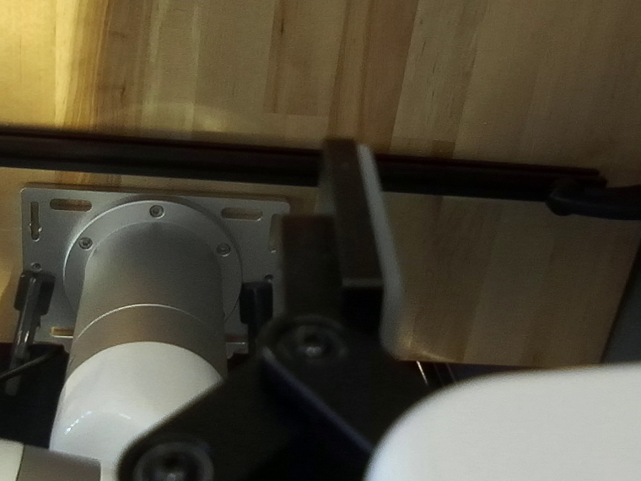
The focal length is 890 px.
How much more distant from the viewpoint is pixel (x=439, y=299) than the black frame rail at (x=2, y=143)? 0.126 metres.
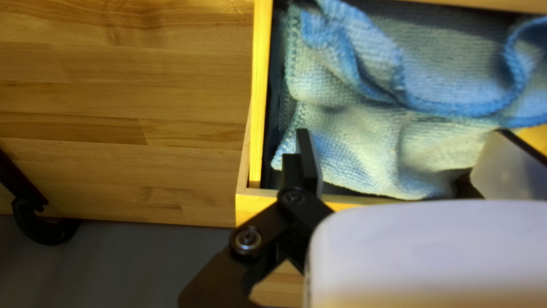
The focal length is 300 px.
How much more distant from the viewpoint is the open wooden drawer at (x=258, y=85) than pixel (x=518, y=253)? 0.061 metres.
